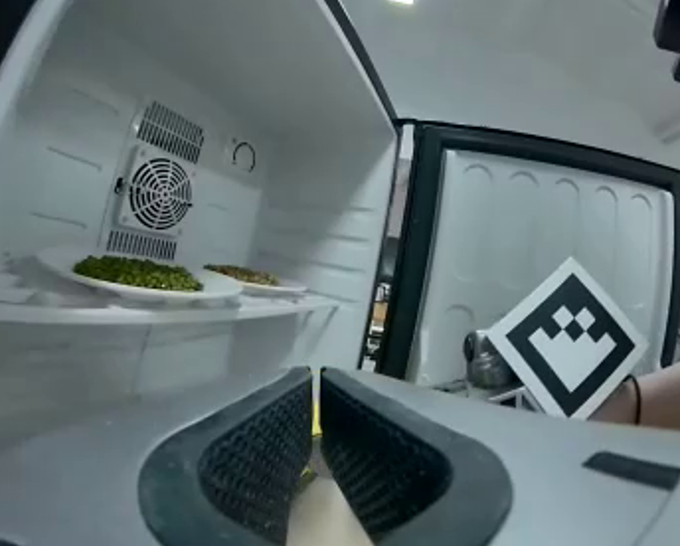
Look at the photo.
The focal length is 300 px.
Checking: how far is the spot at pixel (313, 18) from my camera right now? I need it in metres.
Approx. 0.176 metres
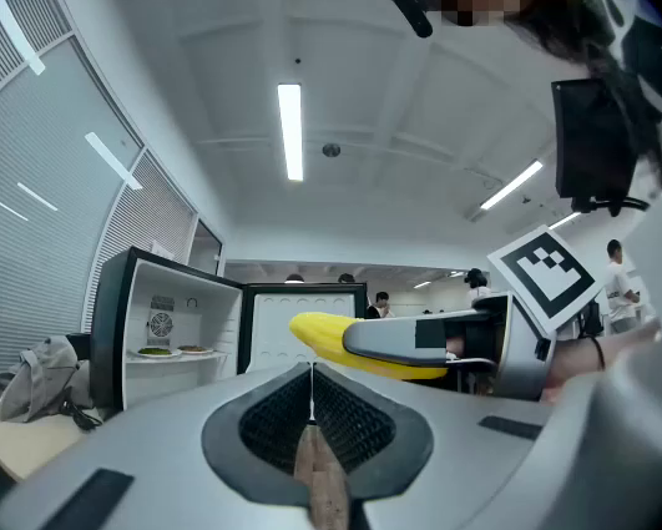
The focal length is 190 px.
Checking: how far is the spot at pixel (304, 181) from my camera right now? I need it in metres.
Approx. 3.313 metres
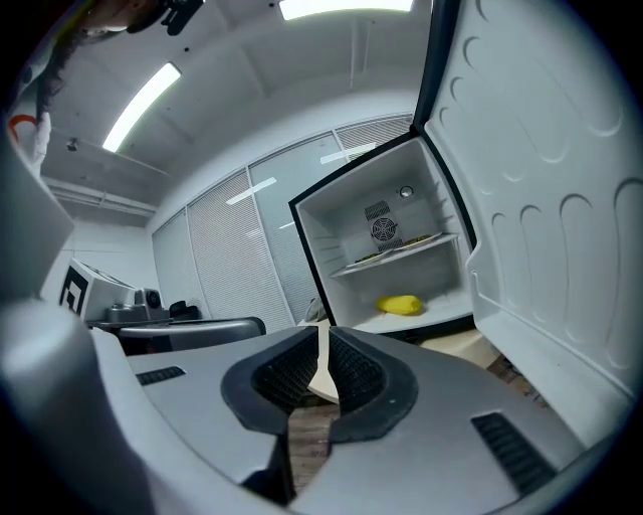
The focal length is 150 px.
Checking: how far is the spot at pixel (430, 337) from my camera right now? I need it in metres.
Approx. 0.301 metres
